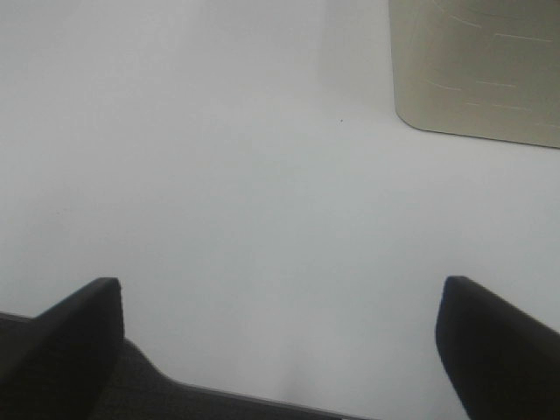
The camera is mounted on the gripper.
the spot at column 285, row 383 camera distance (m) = 0.300
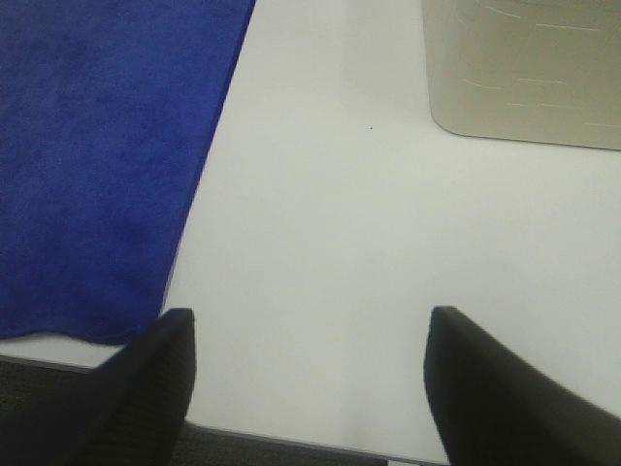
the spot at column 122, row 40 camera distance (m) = 0.497
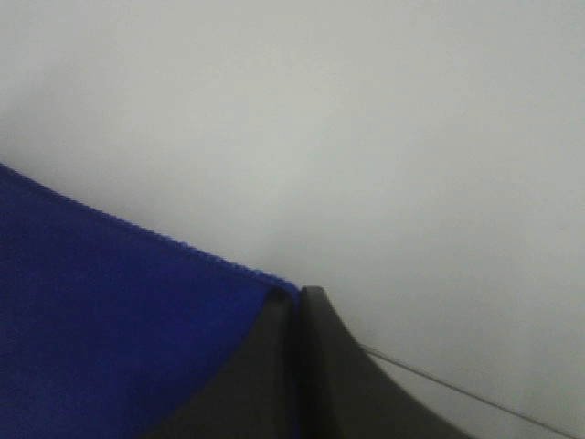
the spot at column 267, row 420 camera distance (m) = 0.064
